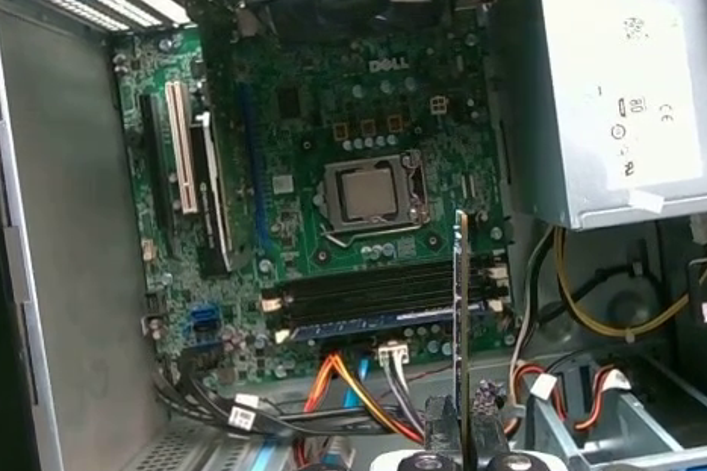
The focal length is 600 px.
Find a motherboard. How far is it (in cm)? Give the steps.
Location: (302, 171)
Opposite edges: (136, 209), (497, 168)
Span in pixels = √((497 − 136)² + (209 − 168)²) = 363 px
Actual span ≈ 24.6 cm
Depth = focal length × actual span / span in pixels = 600 × 24.6 / 363 = 40.7 cm
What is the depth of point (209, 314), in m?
0.398
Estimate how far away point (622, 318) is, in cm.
42.5
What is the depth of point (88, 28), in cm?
37.1
